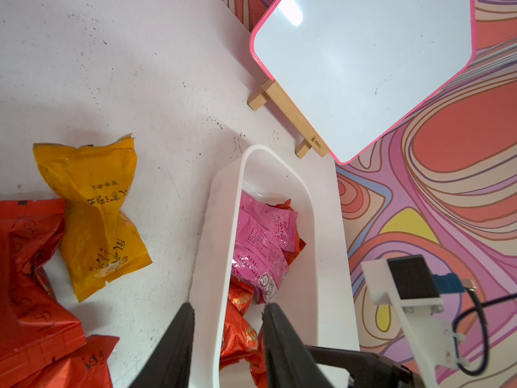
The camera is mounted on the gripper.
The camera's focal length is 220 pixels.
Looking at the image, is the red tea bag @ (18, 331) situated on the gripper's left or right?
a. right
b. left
b
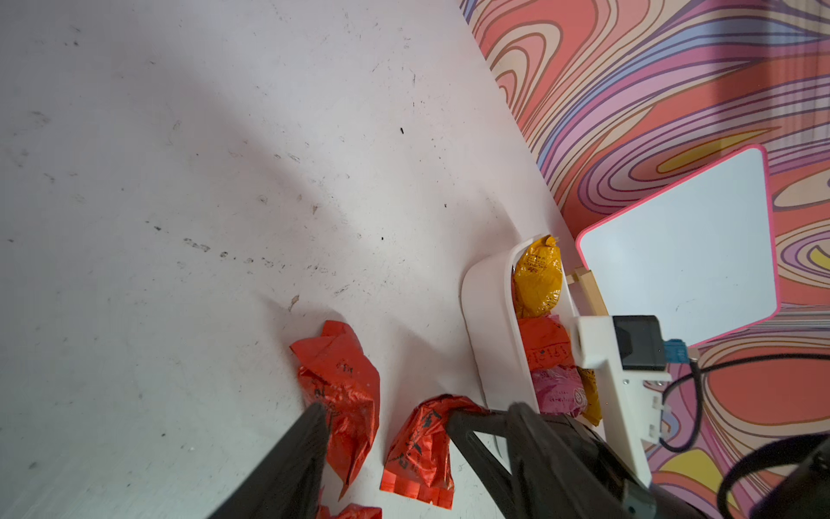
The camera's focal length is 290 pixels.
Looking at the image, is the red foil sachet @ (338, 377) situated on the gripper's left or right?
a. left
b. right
a
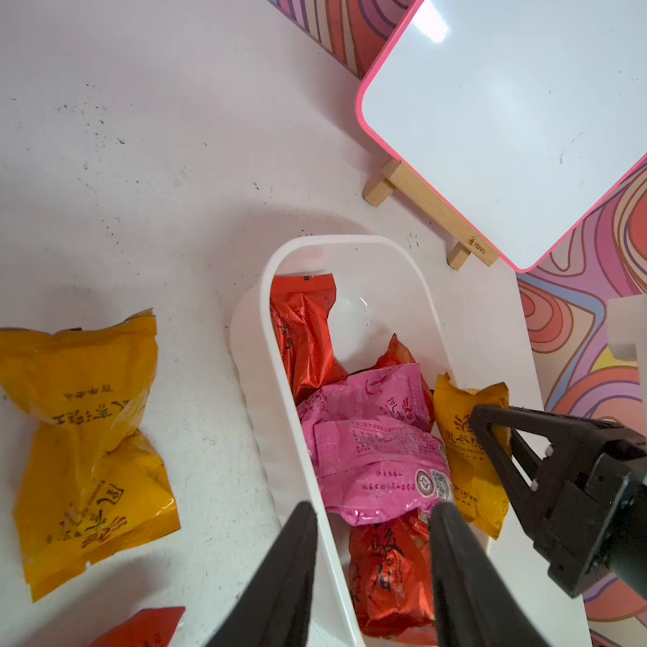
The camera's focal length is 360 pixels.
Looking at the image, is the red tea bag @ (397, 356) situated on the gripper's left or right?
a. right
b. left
a
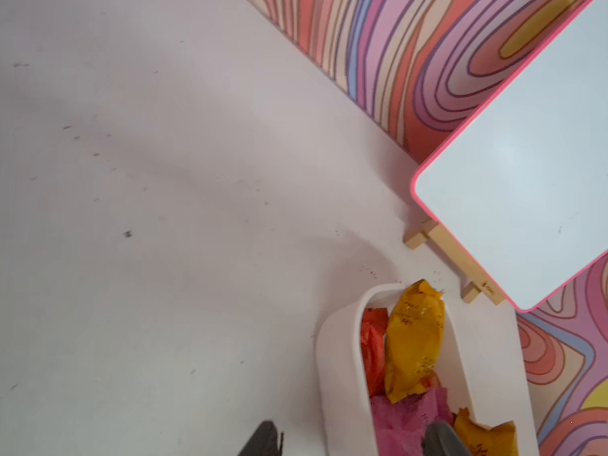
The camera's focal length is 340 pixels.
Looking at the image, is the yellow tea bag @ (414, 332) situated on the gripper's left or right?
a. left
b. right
b
